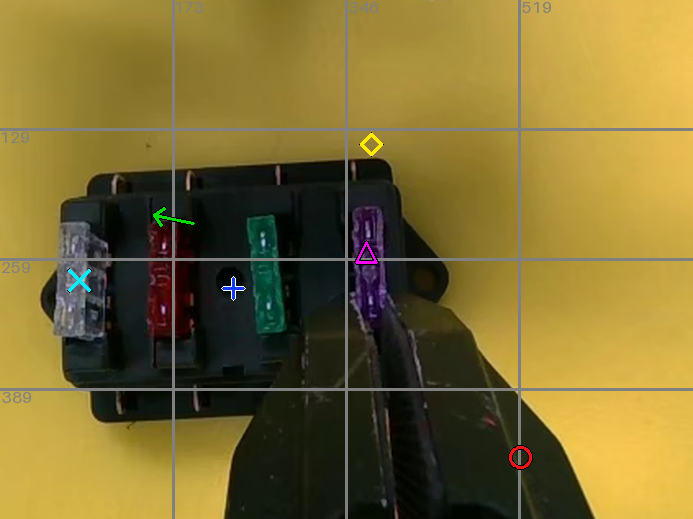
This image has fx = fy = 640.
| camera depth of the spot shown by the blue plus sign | 4.6 in |
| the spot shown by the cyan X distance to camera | 4.2 in |
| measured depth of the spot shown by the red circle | 2.6 in |
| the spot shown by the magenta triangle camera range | 4.1 in |
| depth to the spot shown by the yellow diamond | 5.3 in |
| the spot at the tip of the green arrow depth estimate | 4.6 in |
